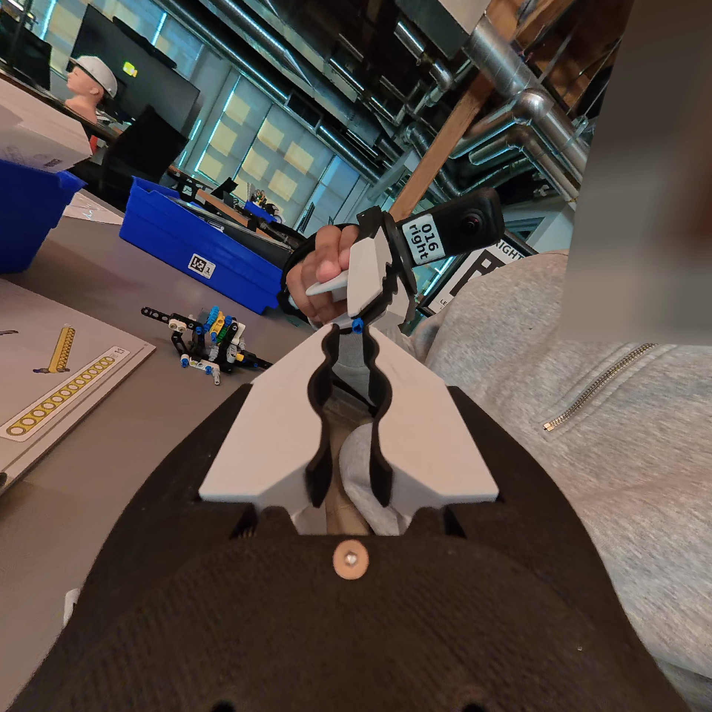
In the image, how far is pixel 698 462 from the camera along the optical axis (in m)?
0.183

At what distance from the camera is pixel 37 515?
13.9 cm

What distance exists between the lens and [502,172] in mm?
3153

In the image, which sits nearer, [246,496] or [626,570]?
[246,496]

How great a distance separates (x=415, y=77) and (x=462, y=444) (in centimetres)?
473.8

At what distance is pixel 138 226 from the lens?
50.7cm

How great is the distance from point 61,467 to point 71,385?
2.70 inches

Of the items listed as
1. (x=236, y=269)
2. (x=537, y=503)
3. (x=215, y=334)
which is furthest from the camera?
(x=236, y=269)

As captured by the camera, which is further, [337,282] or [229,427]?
[337,282]

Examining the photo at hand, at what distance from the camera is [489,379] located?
1.061 ft

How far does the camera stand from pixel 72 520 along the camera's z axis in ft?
0.477

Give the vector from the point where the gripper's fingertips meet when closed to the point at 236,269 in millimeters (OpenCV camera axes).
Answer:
(-223, -147, 406)

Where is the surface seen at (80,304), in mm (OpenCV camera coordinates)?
(-270, -51, 293)

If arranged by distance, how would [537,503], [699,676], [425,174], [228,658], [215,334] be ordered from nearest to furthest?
[228,658]
[537,503]
[699,676]
[215,334]
[425,174]

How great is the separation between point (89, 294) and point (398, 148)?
550.0cm

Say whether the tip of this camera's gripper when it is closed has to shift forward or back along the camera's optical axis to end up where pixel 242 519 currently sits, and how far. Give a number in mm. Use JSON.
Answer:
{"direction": "back", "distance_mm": 93}

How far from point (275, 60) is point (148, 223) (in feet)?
18.805

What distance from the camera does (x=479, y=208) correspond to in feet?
0.770

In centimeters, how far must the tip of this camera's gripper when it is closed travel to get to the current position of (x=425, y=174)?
315.5

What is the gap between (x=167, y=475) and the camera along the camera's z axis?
0.068 metres

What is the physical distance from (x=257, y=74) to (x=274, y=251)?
6322 mm

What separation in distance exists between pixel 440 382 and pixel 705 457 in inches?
8.31

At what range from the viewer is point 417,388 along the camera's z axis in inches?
3.69

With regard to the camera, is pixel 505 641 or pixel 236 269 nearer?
pixel 505 641

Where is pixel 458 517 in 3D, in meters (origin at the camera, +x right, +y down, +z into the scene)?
(0.021, 0.033, 0.061)

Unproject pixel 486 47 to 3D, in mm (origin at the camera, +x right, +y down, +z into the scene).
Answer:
(920, -2178, 2108)

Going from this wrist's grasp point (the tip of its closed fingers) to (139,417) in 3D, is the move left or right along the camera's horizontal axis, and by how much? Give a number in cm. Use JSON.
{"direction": "left", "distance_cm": 16.0}
